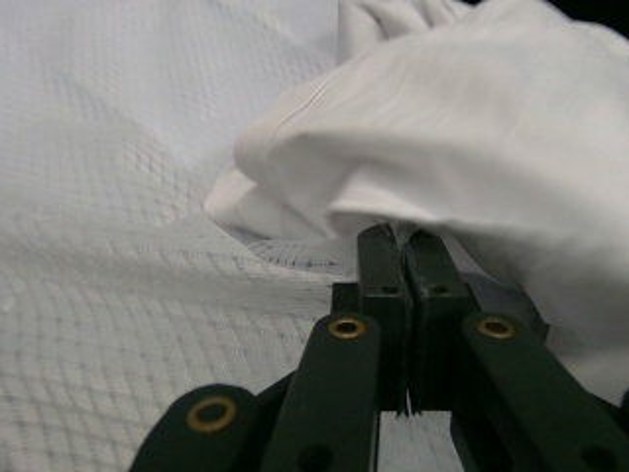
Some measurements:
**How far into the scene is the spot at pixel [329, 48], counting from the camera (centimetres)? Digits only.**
30.3

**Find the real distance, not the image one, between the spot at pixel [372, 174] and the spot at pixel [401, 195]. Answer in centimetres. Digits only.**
1.0

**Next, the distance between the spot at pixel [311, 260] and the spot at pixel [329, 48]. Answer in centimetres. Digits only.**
20.7

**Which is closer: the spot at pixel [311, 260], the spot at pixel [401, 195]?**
spot at pixel [401, 195]

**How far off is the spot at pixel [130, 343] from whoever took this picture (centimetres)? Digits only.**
16.4

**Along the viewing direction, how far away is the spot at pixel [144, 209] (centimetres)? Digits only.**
20.2

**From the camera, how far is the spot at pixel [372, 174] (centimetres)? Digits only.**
10.9

